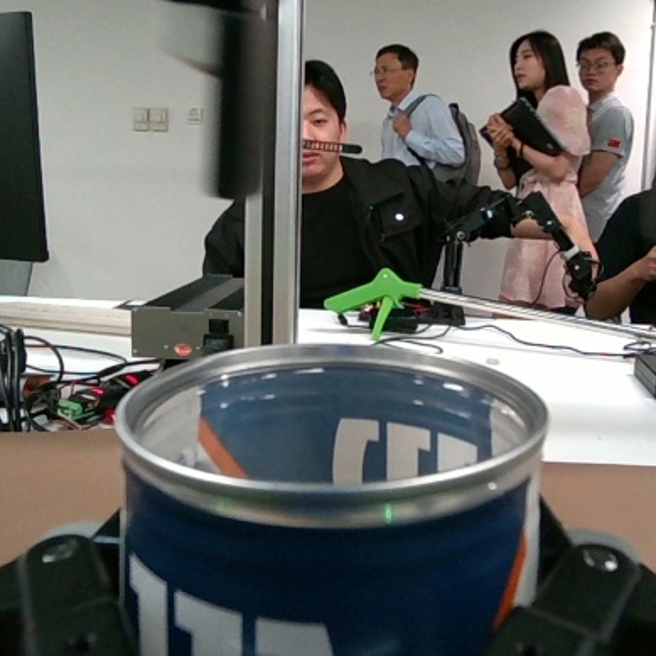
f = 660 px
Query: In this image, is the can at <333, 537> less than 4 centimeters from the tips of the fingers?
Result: No
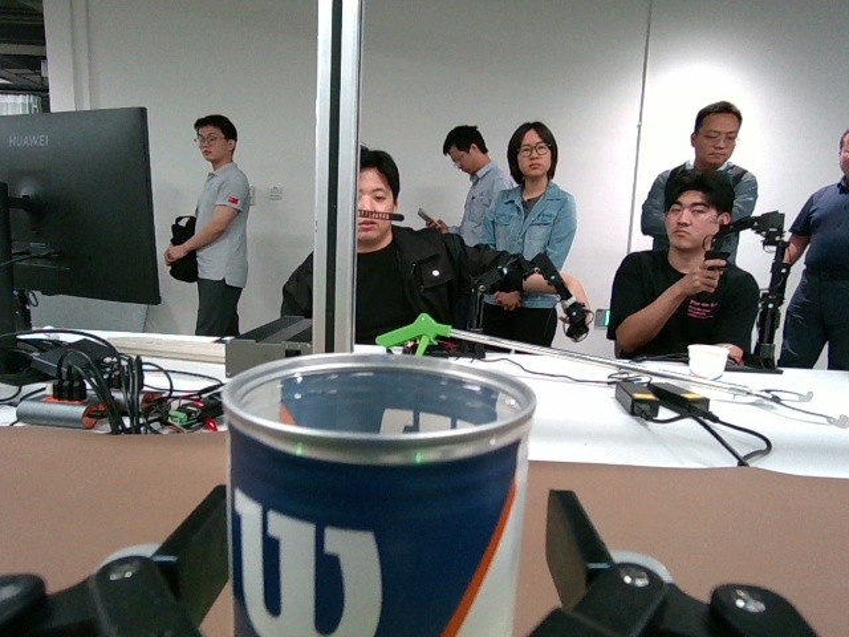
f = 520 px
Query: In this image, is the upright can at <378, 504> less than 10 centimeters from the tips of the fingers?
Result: Yes
